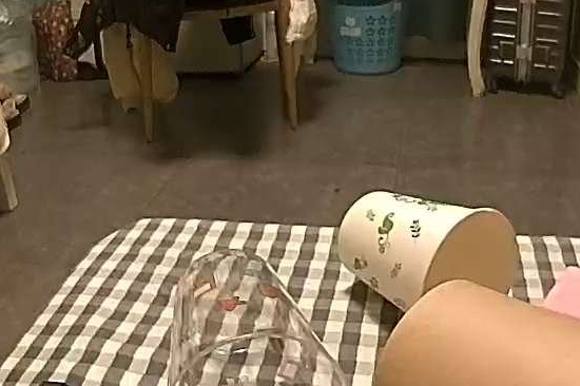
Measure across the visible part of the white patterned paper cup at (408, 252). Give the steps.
True size: about 10.2 cm
Edges: (335, 240), (515, 270)
Size in the image = sqrt((515 - 335)^2 + (270 - 240)^2) = 182 px
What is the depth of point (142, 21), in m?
1.676
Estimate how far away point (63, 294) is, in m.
0.371
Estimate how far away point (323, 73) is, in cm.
258.7
